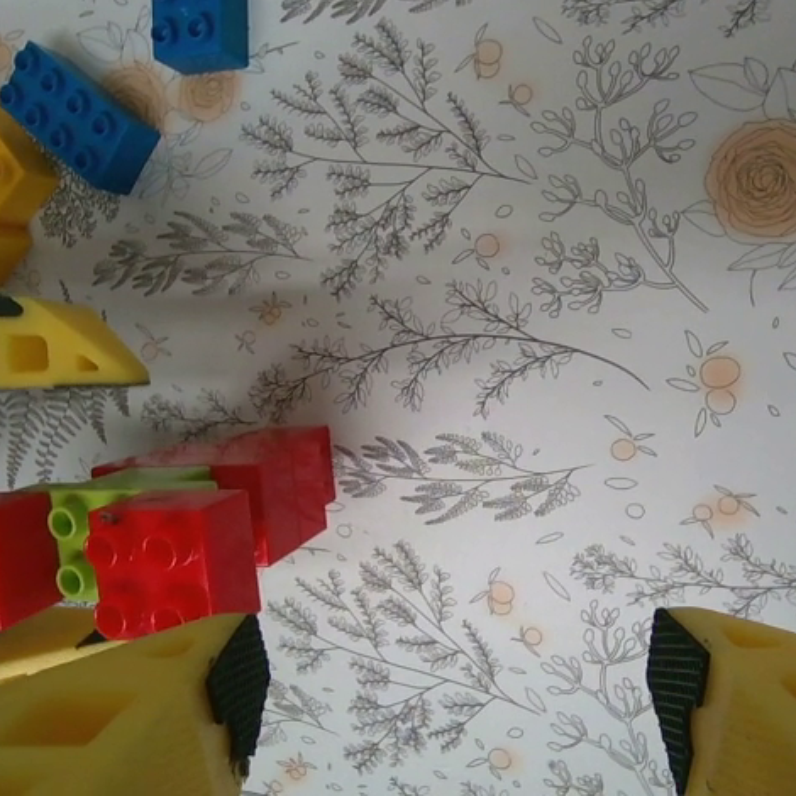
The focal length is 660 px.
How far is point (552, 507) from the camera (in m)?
0.248
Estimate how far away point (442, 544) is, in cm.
26.2
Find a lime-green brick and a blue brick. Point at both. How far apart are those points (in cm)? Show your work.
Lime-green brick: at (75, 500), depth ≈ 17.5 cm
Blue brick: at (48, 93), depth ≈ 27.0 cm
Gap in the image plane ≈ 16.5 cm
Depth gap = 27.0 − 17.5 = 9.5 cm
Distance = √(gap in the image plane² + depth gap²) = √(16.5² + 9.5²) = 19.0 cm
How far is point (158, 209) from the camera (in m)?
0.286
